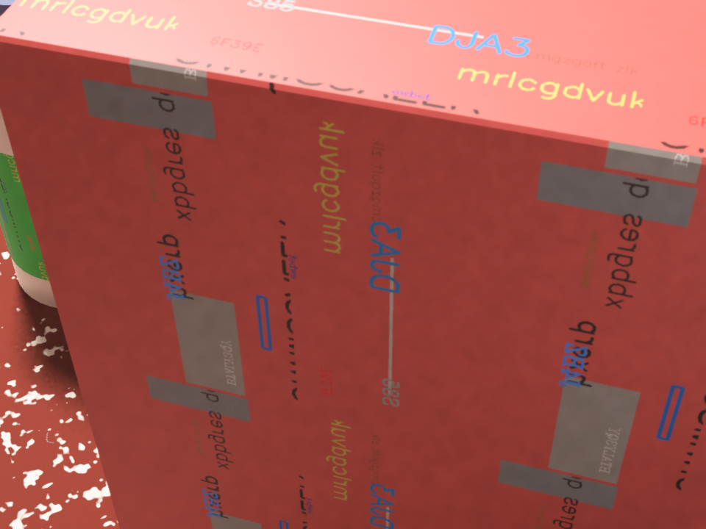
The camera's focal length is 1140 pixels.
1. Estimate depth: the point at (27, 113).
8.5 inches
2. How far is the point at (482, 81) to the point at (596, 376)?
2.5 inches
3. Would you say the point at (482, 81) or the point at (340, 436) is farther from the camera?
The point at (340, 436)
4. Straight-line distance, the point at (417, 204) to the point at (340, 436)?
3.0 inches
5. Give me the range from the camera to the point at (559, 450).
9.4 inches
